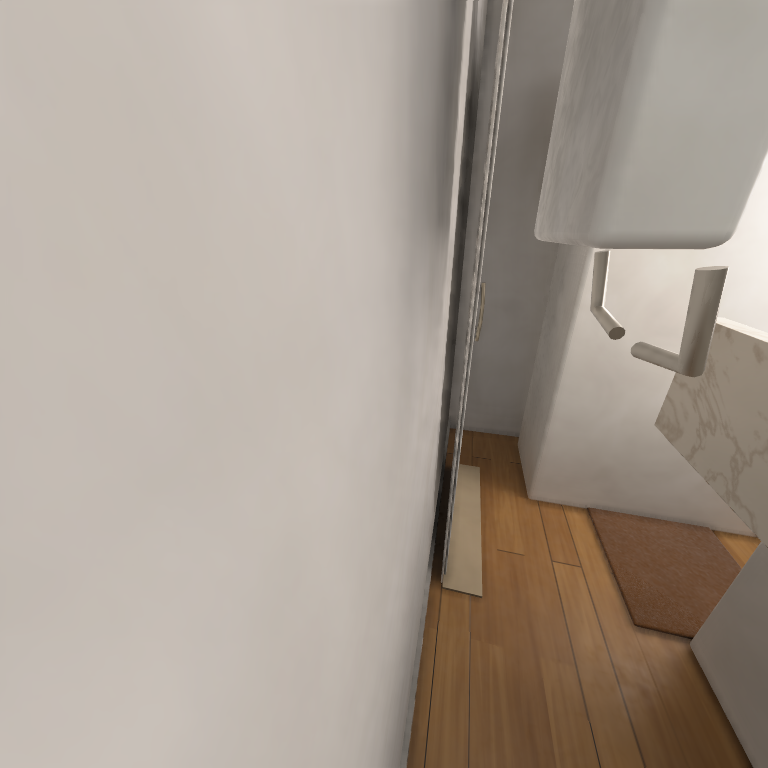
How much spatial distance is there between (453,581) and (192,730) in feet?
5.52

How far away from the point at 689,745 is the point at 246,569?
1756mm

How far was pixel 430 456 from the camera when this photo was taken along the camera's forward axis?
2.851 feet

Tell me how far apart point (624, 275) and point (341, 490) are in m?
1.68

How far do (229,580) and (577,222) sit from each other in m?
0.51

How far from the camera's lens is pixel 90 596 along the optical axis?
53 millimetres

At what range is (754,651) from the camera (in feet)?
3.31

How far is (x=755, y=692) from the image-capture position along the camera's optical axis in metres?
0.99

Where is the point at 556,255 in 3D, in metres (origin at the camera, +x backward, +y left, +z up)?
(-2.004, -1.068, 0.795)

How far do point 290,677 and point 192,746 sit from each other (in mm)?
62

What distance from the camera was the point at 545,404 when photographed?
5.884ft

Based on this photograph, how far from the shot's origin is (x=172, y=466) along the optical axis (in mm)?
66

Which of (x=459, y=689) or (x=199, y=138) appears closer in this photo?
(x=199, y=138)

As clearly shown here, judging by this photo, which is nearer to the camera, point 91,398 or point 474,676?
point 91,398

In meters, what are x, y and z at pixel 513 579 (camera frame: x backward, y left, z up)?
(-1.520, -0.608, -0.918)

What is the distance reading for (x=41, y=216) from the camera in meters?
0.04

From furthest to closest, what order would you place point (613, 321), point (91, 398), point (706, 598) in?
point (706, 598), point (613, 321), point (91, 398)

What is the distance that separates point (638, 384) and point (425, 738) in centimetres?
164.6

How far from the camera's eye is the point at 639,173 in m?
0.33

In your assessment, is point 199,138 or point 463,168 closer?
point 199,138

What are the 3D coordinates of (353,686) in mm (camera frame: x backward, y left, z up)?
(-247, 23, -231)

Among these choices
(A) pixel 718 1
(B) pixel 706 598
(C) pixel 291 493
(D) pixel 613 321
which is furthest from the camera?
(B) pixel 706 598

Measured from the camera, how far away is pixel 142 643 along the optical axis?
6.3 centimetres
